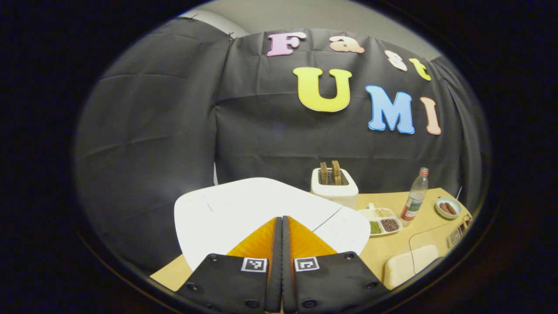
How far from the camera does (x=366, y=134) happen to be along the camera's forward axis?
67.8cm

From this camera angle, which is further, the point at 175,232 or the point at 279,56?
the point at 279,56

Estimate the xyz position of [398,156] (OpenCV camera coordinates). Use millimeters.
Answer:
(760, -22, 651)

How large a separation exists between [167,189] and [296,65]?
1.127m

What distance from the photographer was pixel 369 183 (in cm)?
73.6

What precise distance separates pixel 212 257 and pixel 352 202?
14.35 inches

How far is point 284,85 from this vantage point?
2.367ft

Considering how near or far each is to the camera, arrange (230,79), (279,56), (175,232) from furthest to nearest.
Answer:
(230,79), (279,56), (175,232)

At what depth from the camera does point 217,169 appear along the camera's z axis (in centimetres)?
90.2

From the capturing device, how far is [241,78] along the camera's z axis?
77.2 cm

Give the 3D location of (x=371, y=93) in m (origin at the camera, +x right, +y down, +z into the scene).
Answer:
(0.545, -0.443, 0.611)

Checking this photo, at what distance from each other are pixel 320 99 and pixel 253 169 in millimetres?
617

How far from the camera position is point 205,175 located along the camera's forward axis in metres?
0.803

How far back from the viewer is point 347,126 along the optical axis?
693mm

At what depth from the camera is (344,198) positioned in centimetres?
32.8

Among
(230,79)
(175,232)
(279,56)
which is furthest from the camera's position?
(230,79)

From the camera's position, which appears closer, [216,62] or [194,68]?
[194,68]

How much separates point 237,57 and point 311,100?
71.8 cm

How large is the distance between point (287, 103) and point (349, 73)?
0.463 metres

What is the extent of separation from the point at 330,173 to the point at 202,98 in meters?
0.871

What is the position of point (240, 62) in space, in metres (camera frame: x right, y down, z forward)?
(-0.287, -0.808, 0.759)

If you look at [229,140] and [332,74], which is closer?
[332,74]

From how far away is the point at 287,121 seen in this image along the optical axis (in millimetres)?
754
